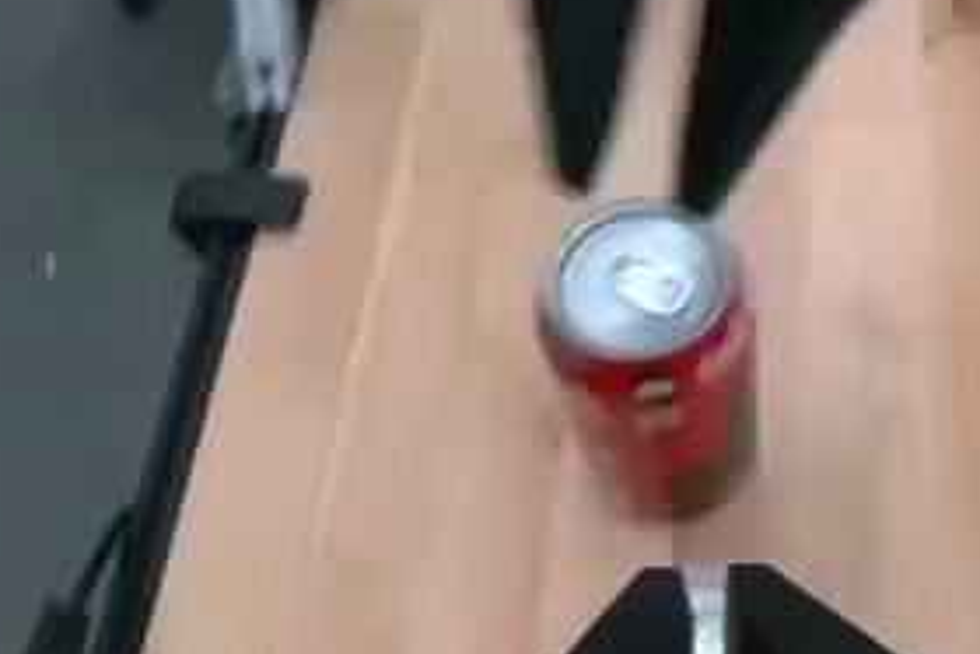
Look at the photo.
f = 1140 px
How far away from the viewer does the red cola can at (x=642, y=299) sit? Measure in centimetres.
32.1 centimetres
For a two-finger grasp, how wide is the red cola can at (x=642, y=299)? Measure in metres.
0.060 metres
